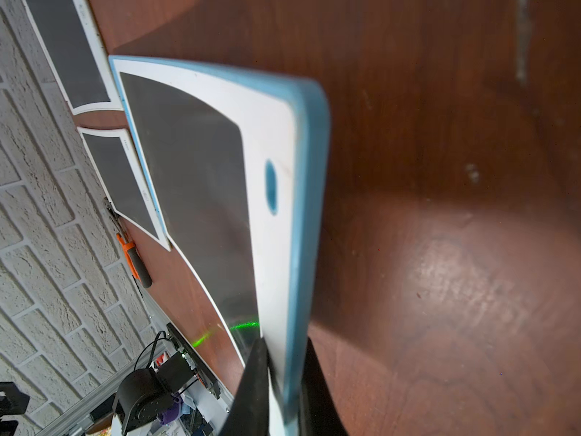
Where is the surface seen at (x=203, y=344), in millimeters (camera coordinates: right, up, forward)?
(-165, -223, 464)

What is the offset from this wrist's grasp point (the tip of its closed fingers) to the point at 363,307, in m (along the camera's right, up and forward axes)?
(0.041, 0.003, 0.042)

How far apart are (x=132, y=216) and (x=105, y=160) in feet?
0.287

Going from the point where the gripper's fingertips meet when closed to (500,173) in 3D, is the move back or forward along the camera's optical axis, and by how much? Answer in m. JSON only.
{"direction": "back", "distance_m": 0.022}

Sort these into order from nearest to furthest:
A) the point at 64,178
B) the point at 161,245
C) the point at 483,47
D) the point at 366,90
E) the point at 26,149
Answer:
the point at 483,47 → the point at 366,90 → the point at 161,245 → the point at 26,149 → the point at 64,178

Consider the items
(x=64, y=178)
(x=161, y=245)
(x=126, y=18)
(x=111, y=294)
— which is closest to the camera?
(x=126, y=18)

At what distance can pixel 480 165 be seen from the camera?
0.077 meters

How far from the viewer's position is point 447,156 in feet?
0.267

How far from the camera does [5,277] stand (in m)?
0.510

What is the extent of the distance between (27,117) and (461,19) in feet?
2.296

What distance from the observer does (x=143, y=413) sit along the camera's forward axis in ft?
1.577

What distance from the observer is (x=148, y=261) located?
48.0cm

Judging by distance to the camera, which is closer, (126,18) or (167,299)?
(126,18)

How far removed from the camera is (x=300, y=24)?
0.309 feet

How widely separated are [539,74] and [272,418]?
118 mm

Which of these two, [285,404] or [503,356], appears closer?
[285,404]

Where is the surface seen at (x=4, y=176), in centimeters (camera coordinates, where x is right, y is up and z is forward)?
(-55.8, 7.5, 46.8)

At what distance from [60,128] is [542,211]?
72.8cm

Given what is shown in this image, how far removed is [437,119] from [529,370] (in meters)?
0.094

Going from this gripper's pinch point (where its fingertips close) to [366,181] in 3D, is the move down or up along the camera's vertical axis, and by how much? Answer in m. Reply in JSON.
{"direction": "up", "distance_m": 0.064}

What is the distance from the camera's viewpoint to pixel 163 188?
9.70 inches

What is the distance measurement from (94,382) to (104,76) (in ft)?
2.859

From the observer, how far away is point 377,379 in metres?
0.157

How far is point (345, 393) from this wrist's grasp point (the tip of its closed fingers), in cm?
12.9

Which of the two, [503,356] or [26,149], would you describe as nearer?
[503,356]

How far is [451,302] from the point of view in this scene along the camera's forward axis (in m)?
0.102

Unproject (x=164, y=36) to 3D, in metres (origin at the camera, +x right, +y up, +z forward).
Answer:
(-0.079, 0.106, 0.151)
